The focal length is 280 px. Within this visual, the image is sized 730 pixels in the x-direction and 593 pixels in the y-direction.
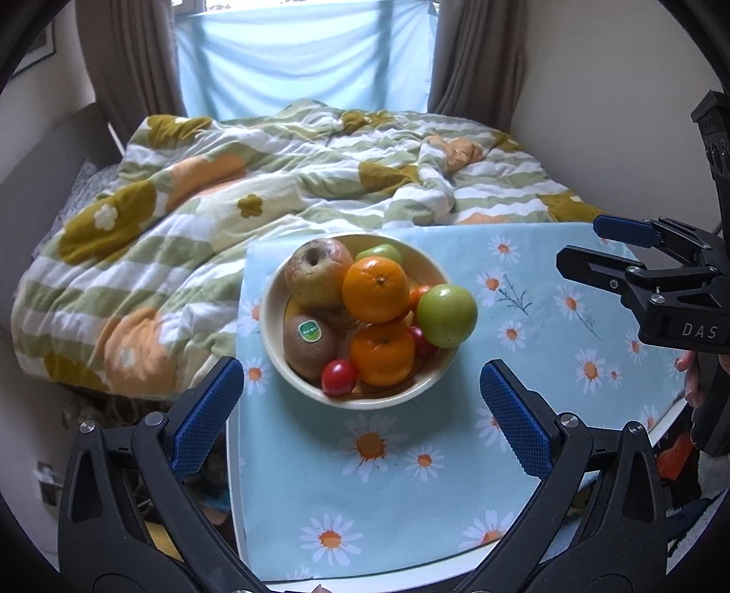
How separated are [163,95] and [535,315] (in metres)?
1.560

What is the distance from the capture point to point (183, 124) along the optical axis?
70.1 centimetres

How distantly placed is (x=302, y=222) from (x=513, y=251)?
462mm

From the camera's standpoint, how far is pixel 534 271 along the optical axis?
0.354 meters

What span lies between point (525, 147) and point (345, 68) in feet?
3.261

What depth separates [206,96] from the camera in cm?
106.2

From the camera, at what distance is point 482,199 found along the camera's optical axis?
76.1 centimetres

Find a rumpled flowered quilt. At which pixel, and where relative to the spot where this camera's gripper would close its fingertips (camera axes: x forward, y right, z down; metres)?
(192, 219), offset (0.453, -0.416, -0.178)

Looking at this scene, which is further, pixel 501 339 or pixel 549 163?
pixel 549 163

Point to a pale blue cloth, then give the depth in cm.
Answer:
(411, 479), 20.0 cm

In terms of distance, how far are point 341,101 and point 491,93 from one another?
0.812m

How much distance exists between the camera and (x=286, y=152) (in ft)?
2.640

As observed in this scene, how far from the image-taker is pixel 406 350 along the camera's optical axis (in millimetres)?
230

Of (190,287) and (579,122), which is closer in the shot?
(190,287)

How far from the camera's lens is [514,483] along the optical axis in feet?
0.618

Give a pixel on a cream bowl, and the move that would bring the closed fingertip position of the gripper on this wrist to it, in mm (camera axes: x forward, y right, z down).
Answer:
(274, 292), offset (152, -92, -20)

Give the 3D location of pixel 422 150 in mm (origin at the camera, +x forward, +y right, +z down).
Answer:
(792, 181, -394)

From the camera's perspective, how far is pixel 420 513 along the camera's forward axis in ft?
0.586

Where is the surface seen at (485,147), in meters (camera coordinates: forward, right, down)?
(0.945, 0.479, -0.515)

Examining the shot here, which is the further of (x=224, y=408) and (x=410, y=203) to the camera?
(x=410, y=203)

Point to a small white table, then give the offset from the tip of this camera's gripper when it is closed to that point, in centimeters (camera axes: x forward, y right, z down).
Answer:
(234, 456), offset (6.5, -11.6, 12.5)
